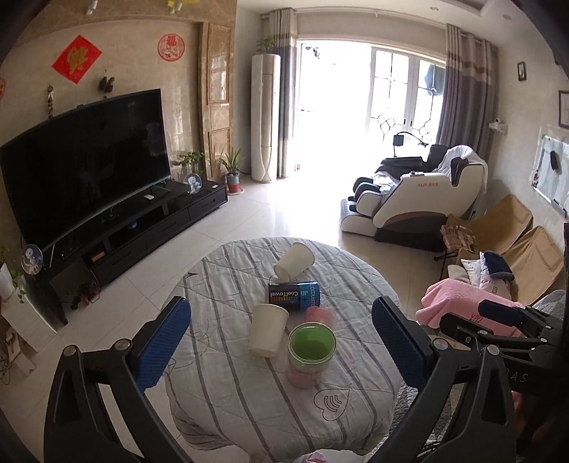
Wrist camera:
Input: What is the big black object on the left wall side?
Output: a large TV
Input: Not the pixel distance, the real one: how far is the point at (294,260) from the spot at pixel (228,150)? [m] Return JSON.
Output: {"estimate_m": 2.34}
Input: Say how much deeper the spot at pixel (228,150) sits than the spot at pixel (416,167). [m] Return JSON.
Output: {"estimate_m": 0.66}
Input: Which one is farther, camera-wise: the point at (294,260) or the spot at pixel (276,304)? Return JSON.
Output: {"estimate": "point at (294,260)"}
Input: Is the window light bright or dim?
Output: Bright
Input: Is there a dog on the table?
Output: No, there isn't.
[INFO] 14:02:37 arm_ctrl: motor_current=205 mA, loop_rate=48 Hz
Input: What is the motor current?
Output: 205 mA
